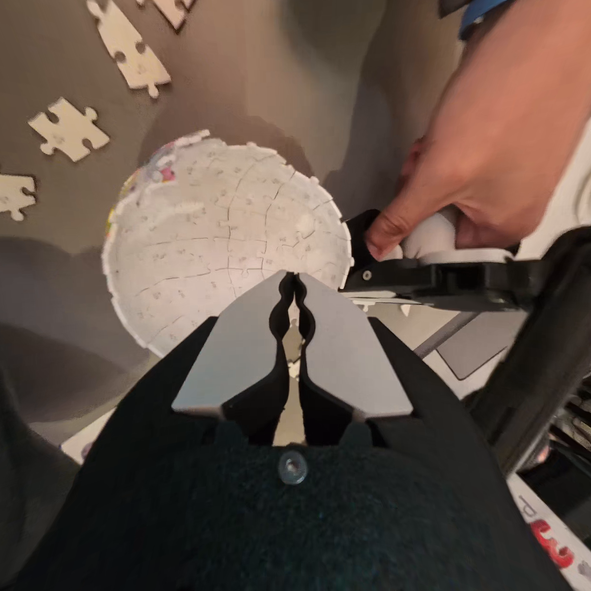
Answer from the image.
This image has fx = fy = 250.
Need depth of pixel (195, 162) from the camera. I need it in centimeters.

13.3 centimeters

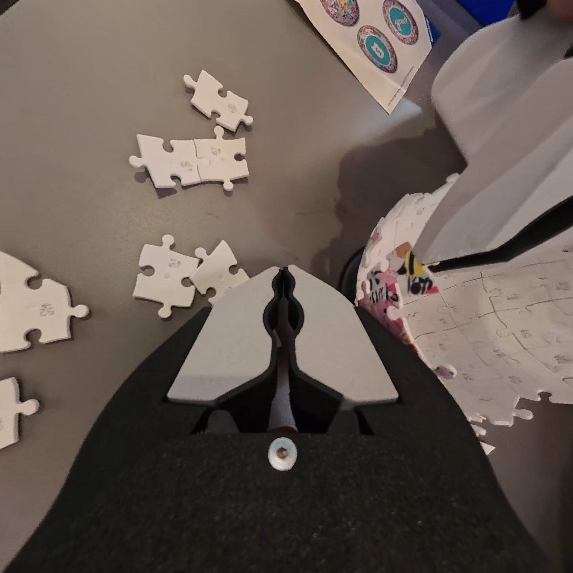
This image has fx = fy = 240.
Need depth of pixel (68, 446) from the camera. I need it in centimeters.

10.1 centimeters

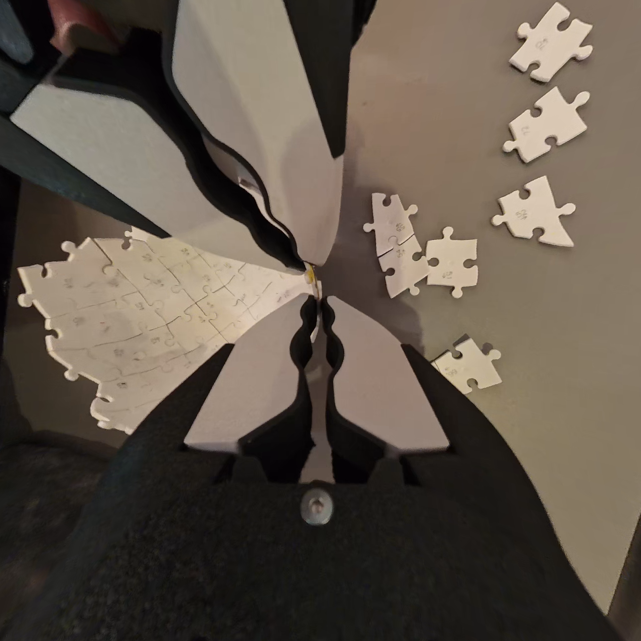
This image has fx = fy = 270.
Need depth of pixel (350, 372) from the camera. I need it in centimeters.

8.3 centimeters

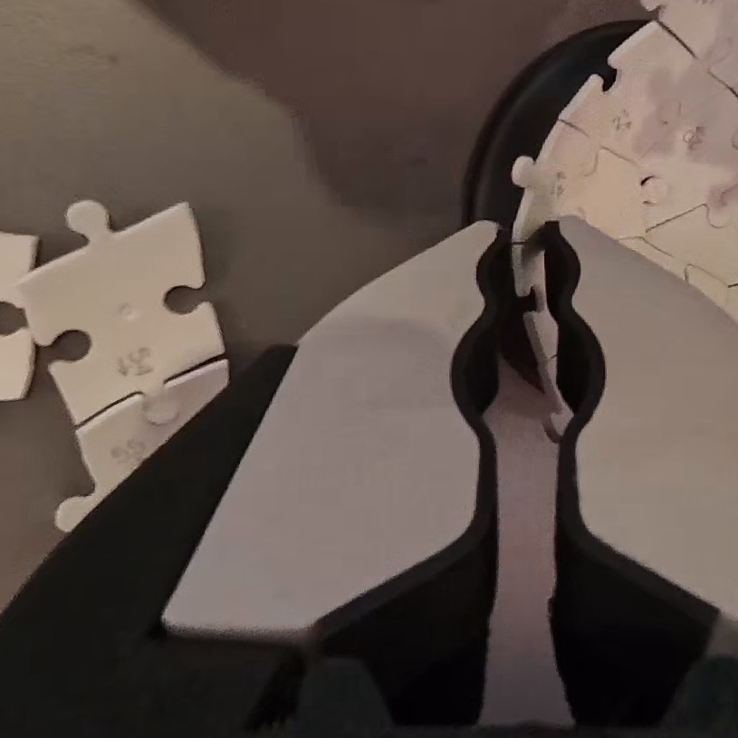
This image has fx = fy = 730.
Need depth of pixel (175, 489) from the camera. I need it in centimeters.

8.4 centimeters

